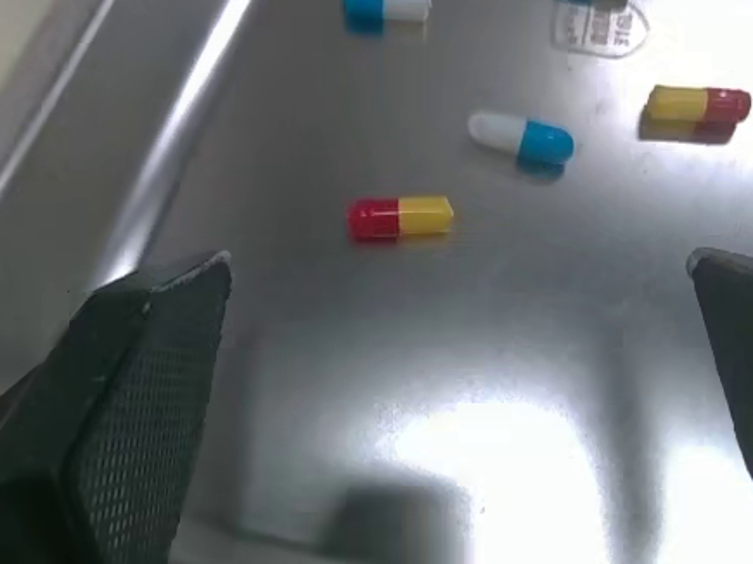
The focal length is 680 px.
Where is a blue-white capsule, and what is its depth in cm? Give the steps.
Pixel: (534, 141)
Edge pixels: (467, 125), (571, 151)
Size in pixels = √((571 − 467)² + (151 − 125)²) = 107 px
Real size ≈ 2.2 cm
Distance from the camera = focal length × real size / size in pixels = 680 × 2.2 / 107 = 14.0 cm
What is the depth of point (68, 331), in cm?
7.0
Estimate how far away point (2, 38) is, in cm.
16.0
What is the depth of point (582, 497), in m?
0.11
